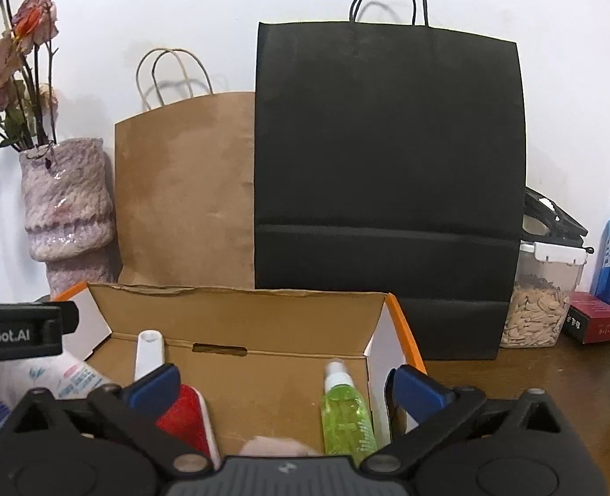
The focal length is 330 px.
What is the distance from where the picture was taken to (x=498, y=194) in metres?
0.264

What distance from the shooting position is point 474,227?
0.275 meters

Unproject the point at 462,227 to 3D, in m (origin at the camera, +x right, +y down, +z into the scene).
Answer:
(0.144, -0.022, 0.277)

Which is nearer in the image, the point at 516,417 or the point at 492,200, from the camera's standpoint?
the point at 516,417

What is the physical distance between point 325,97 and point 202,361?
276 mm

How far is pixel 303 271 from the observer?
305 mm

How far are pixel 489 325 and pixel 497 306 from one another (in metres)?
0.022

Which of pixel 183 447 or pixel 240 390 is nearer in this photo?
pixel 183 447

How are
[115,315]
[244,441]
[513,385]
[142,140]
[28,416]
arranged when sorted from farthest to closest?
1. [142,140]
2. [115,315]
3. [513,385]
4. [244,441]
5. [28,416]

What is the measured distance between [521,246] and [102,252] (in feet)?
1.672

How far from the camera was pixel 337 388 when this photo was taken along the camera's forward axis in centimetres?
22.4

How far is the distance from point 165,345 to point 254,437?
16.6 cm

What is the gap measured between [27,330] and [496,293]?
36.2 cm

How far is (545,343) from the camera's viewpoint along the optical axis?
0.305 metres

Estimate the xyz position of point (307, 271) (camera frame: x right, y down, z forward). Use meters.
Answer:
(0.002, 0.022, 0.305)

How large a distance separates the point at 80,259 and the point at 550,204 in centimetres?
57.8

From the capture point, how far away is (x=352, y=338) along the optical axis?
0.302 meters

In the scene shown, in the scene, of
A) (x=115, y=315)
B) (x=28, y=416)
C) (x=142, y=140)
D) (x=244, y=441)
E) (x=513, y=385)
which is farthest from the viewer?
(x=142, y=140)

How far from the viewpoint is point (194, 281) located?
353mm

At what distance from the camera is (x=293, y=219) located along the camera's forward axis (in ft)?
0.975

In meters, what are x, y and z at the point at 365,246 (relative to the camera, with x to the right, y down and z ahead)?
(0.054, -0.002, 0.294)

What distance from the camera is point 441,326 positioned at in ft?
0.977

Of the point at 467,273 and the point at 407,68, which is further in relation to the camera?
the point at 467,273
